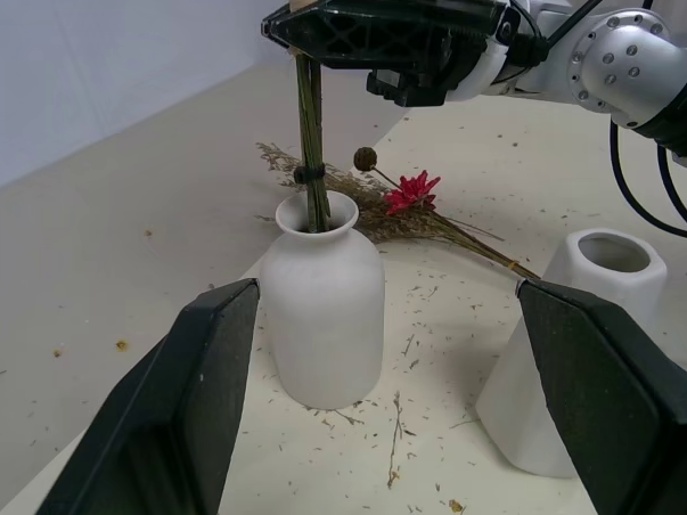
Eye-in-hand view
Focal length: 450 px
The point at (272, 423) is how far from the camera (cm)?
approximately 28.5 cm
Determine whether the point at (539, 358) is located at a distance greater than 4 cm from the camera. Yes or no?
yes
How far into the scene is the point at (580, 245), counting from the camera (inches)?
approximately 8.2 in
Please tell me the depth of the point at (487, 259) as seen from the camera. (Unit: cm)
approximately 40.5 cm
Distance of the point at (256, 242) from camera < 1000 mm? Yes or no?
yes
